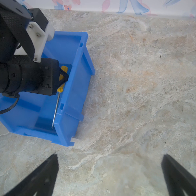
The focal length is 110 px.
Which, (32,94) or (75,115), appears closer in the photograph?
(75,115)

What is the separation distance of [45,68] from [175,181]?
0.786ft

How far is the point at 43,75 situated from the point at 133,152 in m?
0.250

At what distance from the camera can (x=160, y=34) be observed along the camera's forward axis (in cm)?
34.3

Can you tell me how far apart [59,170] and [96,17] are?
1.643ft

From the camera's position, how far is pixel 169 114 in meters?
0.260

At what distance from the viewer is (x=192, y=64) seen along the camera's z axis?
284mm

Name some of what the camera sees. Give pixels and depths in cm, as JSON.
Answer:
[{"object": "bin", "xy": [77, 94], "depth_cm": 27.5}]

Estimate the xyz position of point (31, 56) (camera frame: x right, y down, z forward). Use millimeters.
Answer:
(-92, -56, 169)

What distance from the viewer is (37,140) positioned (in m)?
0.327

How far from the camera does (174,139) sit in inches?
9.43

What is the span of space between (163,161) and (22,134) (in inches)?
11.85

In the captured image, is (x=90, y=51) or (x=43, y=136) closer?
(x=43, y=136)

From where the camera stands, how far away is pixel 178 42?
0.318 metres

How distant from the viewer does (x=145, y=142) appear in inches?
10.01

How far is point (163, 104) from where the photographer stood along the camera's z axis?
0.271 m

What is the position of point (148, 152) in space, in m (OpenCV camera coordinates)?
(0.120, 0.121, 0.246)
